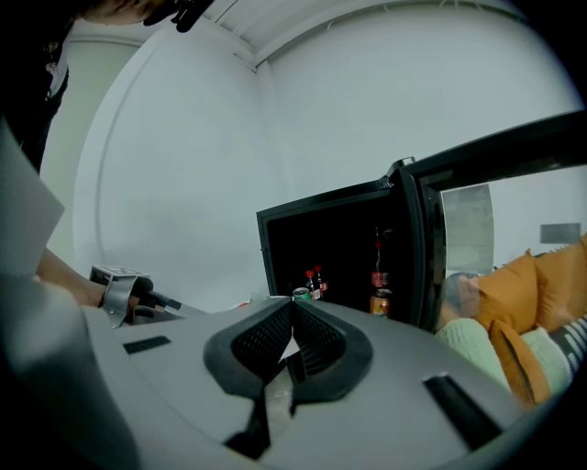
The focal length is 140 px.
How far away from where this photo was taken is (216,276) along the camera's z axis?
1.779ft

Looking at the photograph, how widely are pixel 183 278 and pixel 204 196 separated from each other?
353 millimetres

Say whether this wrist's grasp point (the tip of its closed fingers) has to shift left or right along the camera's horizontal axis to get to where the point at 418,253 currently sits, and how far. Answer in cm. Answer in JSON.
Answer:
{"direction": "right", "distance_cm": 19.6}

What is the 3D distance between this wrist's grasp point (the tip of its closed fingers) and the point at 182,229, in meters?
0.561

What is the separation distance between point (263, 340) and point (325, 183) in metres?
0.793

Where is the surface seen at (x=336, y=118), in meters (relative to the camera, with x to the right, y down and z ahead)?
(0.238, -0.642, 0.642)

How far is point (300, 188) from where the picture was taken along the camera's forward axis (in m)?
0.851

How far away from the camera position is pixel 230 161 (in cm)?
66.0

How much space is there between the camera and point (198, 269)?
488 millimetres

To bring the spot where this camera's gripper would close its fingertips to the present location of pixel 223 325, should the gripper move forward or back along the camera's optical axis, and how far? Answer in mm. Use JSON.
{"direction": "back", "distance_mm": 46}

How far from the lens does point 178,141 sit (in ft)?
1.470

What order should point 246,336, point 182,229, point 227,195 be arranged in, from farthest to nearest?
point 227,195, point 182,229, point 246,336

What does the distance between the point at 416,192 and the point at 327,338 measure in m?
0.221

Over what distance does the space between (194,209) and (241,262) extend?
324 millimetres

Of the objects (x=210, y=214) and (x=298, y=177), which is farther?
(x=298, y=177)

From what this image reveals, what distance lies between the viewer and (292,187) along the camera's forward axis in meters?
0.881

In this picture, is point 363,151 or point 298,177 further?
point 298,177

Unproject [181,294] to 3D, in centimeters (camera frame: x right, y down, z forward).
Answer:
(-43.0, 23.7, 41.5)

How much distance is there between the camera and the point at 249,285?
66.2 cm

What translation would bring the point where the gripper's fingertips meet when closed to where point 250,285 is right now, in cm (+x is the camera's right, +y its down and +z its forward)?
(-21.4, 22.2, 55.7)

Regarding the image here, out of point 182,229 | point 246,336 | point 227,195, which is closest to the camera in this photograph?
point 246,336

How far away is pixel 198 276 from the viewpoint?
1.581 feet

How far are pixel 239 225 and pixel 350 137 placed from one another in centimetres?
74.3

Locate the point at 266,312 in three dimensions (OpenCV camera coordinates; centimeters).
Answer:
(-1.7, 5.0, 7.9)

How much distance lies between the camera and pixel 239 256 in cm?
64.5

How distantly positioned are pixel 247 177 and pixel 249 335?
0.802 metres

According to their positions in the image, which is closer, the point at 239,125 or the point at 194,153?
the point at 194,153
